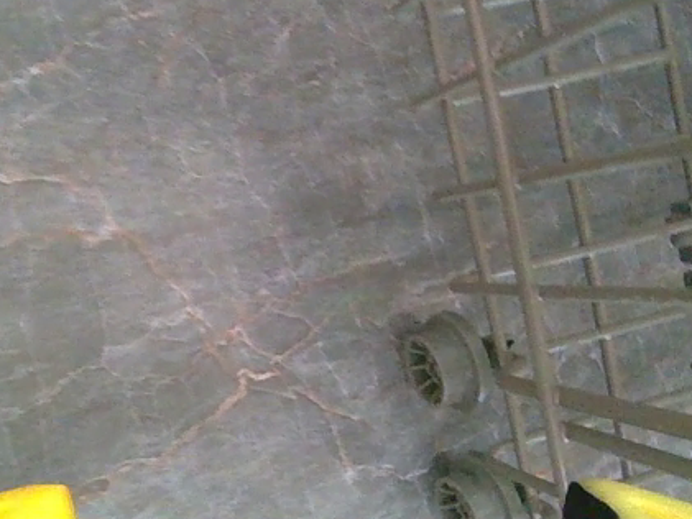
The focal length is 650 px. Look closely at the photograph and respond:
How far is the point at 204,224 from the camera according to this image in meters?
0.214

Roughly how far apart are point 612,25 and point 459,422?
0.183 meters

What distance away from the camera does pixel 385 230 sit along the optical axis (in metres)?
0.241

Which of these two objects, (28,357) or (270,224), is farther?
(270,224)

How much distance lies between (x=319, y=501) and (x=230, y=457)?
37mm

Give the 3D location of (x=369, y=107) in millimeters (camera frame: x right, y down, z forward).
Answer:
(8, -56, 240)

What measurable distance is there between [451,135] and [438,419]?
0.358ft

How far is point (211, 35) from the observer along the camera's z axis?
8.54 inches

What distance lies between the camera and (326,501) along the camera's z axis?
228mm

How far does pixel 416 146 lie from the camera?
24.7 cm

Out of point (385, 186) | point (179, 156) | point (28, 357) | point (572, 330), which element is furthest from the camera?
point (572, 330)

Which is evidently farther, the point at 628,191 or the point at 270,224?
the point at 628,191

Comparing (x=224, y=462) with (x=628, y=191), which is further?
(x=628, y=191)

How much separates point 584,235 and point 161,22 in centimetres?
18.7

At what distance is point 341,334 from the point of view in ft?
0.762

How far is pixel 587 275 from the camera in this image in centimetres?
27.7

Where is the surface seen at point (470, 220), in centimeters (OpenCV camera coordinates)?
(4.6, -1.4, 24.5)

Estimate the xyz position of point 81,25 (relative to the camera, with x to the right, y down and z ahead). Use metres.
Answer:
(-0.083, -0.074, 0.200)

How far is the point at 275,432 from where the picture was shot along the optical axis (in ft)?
0.725

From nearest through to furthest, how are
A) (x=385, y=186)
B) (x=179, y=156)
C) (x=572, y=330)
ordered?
1. (x=179, y=156)
2. (x=385, y=186)
3. (x=572, y=330)

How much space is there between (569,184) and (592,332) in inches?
2.47

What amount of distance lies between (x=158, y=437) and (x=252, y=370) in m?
0.038

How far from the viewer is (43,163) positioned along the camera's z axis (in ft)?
0.637
